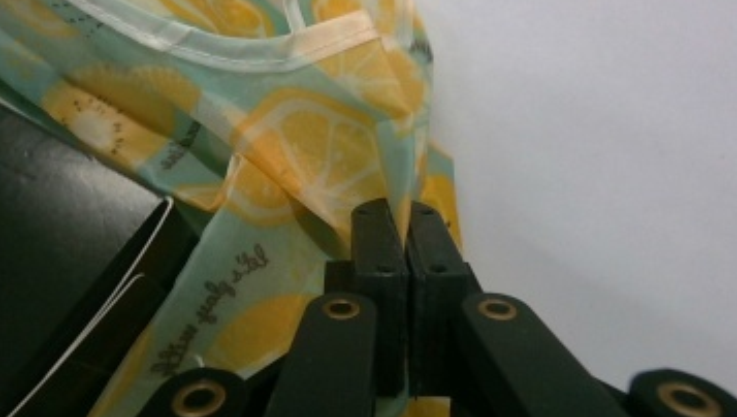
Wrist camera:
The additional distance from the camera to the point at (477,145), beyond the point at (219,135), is 2.7 cm.
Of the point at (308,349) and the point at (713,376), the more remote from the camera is the point at (713,376).
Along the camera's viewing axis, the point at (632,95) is 16.5 cm out.
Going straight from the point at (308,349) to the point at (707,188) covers 15.2 cm.
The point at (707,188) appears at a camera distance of 15.1 cm.
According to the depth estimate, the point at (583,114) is 16.0 cm from the camera.
